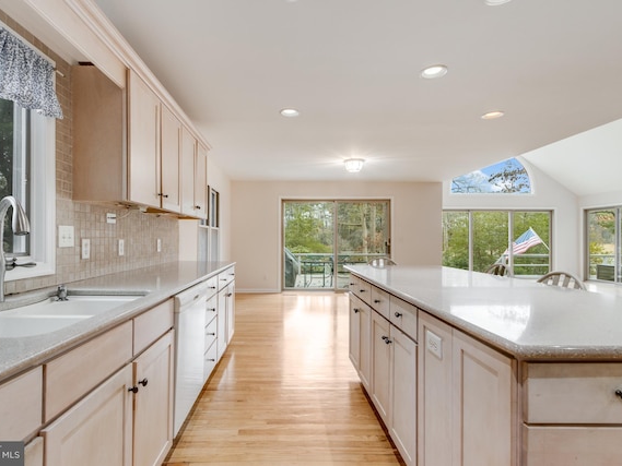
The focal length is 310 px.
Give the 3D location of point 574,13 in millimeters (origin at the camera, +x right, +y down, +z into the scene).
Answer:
(1376, -1151, 1705)

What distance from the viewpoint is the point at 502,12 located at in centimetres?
167

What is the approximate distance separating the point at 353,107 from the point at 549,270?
771cm

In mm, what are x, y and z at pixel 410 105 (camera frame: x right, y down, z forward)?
(876, -1134, 2824)

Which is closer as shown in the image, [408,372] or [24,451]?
[24,451]

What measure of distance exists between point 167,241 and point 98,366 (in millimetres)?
2315

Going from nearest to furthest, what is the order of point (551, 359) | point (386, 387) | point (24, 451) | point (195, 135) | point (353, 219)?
point (24, 451), point (551, 359), point (386, 387), point (195, 135), point (353, 219)

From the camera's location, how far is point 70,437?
821mm

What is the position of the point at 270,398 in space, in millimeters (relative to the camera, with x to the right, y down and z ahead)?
(-290, 1176, 2217)

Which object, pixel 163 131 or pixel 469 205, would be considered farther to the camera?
pixel 469 205

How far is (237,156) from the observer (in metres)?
4.56

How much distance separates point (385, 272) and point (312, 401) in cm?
108

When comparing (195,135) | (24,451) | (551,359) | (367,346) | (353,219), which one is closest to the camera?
(24,451)

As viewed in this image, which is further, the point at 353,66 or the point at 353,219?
the point at 353,219

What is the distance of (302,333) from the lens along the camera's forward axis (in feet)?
12.2

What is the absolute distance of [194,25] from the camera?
5.67 feet

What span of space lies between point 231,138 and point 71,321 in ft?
9.56

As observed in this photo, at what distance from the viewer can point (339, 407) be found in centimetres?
213

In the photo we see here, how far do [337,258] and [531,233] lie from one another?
494 centimetres

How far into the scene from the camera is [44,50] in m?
1.55

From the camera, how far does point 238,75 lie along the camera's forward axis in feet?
7.43

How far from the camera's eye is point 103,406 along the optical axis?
3.19ft

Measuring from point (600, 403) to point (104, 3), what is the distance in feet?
8.17
